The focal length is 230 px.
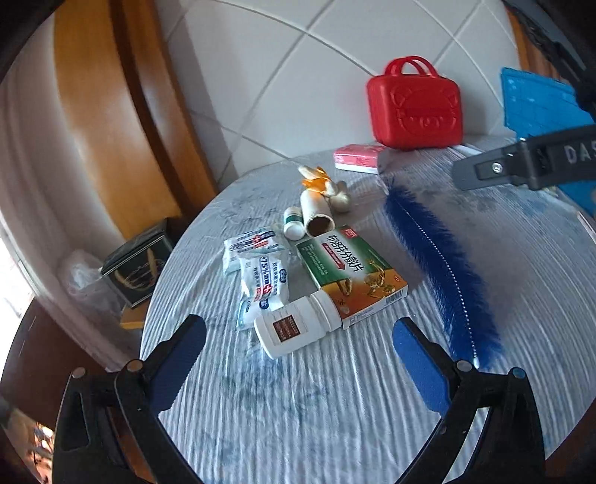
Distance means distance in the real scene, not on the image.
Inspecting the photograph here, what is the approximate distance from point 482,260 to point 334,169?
17.56 inches

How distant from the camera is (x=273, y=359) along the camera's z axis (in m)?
0.241

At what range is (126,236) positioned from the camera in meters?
0.673

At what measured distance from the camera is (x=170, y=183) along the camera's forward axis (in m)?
0.603

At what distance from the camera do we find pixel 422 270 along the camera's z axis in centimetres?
28.0

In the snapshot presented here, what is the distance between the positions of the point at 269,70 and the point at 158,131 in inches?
15.28

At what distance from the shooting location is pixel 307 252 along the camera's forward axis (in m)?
0.325

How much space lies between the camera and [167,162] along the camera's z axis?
581mm

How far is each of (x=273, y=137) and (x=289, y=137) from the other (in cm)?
5.5

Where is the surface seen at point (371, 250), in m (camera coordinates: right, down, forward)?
(0.102, -0.002, 0.304)

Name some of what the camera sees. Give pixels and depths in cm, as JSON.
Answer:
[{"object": "long blue feather", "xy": [439, 268], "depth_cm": 26.6}, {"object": "small toy", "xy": [335, 193], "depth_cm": 37.2}, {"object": "white pill bottle", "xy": [296, 329], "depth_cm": 24.0}, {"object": "cardboard tube", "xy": [316, 216], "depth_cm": 35.5}]

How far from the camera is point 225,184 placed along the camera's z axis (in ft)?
2.547

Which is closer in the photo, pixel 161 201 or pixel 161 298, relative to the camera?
pixel 161 298

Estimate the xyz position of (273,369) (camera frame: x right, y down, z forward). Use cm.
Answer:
(-2.6, 13.2, 23.1)

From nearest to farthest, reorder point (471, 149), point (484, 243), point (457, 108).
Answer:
1. point (484, 243)
2. point (457, 108)
3. point (471, 149)

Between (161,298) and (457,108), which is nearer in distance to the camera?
(161,298)

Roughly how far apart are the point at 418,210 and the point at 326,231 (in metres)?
0.172

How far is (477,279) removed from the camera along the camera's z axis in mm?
235
